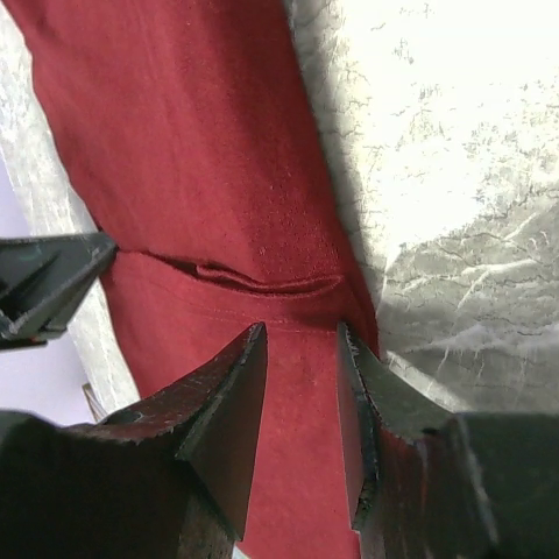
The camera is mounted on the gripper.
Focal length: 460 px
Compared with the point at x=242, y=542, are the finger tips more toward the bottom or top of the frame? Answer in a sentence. The finger tips are nearer the top of the frame than the point at x=242, y=542.
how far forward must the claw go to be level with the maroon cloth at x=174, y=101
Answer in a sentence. The forward offset of the maroon cloth from the gripper's fingertips along the gripper's pointing direction is 7.4 centimeters.
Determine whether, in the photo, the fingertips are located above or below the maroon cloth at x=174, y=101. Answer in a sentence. The fingertips appear below the maroon cloth at x=174, y=101 in the photo.
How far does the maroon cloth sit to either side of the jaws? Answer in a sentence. The lateral offset of the maroon cloth from the gripper fingertips is 4.7 centimeters left.
